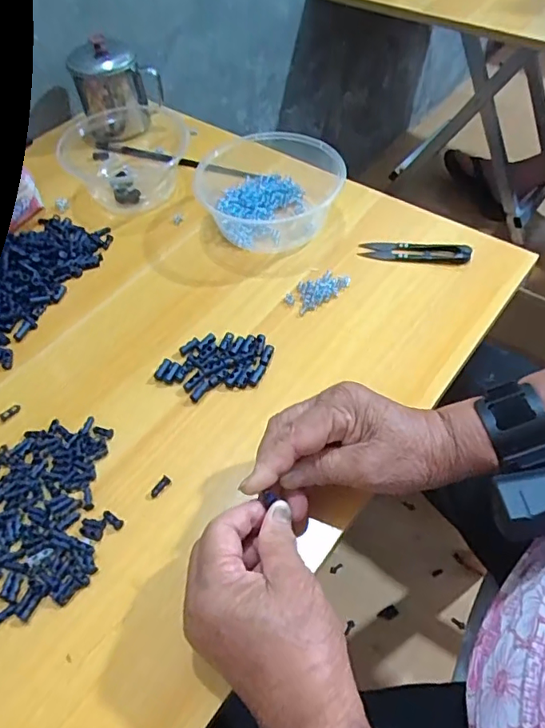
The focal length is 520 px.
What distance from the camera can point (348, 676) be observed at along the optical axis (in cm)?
25.6

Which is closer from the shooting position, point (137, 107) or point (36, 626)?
point (36, 626)

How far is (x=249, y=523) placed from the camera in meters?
0.324

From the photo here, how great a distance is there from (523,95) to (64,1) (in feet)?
3.067

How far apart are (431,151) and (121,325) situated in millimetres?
1019

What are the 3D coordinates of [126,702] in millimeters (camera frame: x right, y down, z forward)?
(-84, 195, 302)

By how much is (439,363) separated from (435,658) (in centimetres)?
52.3

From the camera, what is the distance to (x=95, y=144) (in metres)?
0.635

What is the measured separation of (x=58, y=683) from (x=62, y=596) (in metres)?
0.048

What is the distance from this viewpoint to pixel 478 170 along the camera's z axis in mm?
1272

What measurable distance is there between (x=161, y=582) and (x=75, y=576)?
0.057m

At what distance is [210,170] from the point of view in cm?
58.8

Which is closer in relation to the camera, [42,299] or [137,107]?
[42,299]

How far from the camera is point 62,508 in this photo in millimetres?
371

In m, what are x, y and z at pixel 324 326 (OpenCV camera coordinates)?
(0.046, -0.033, 0.464)

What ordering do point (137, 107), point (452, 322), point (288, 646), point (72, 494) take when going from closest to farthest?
point (288, 646), point (72, 494), point (452, 322), point (137, 107)

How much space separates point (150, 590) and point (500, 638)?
0.697 ft

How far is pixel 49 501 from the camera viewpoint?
37.4 cm

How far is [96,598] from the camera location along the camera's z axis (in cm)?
33.7

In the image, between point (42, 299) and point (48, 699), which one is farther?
point (42, 299)

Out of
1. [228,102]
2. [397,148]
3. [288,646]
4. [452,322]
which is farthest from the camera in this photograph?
[397,148]

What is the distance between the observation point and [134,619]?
0.328 metres

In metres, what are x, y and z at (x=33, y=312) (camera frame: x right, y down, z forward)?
(-0.218, -0.047, 0.477)
